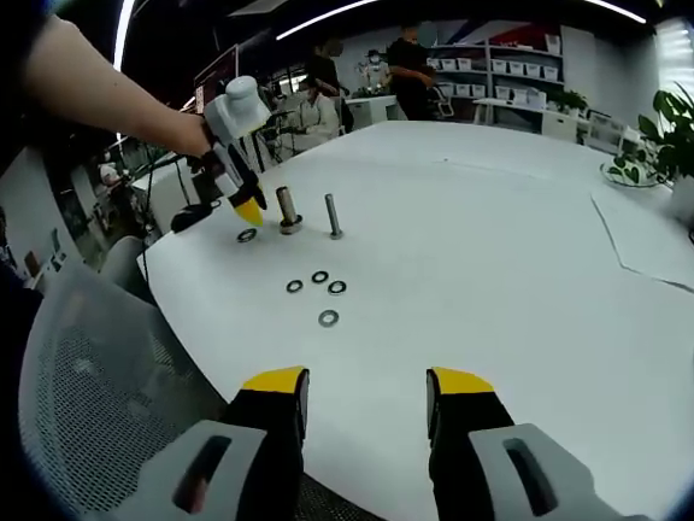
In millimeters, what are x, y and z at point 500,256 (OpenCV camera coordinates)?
(172, -5, 249)

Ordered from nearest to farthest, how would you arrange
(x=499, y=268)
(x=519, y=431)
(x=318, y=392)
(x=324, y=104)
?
(x=519, y=431) → (x=318, y=392) → (x=499, y=268) → (x=324, y=104)

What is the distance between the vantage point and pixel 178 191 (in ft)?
5.233

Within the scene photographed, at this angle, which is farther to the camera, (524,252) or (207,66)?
(207,66)

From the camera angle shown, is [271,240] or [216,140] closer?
[216,140]

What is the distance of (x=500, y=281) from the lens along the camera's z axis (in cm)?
22.2

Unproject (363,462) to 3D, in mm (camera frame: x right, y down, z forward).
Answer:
(9, 130, 125)

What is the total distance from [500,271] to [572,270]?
99 mm

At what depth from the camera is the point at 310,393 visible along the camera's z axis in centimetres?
17.3

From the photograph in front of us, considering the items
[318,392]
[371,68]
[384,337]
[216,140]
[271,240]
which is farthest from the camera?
[371,68]

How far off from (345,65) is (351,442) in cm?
600.0

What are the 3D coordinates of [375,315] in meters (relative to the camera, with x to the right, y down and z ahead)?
(0.025, 0.049, 0.223)

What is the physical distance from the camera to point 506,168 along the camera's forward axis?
1.468 ft

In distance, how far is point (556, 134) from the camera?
1727 millimetres

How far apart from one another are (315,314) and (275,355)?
5.5 cm

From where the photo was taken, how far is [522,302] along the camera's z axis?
19.6 centimetres

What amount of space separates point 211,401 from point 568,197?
0.596 metres

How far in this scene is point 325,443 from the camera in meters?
0.140

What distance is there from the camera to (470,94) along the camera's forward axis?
377.7 cm

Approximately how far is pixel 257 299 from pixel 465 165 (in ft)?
1.566

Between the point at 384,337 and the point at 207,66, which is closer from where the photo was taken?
the point at 384,337

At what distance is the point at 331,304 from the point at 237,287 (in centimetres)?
12.9

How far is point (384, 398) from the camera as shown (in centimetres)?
16.1
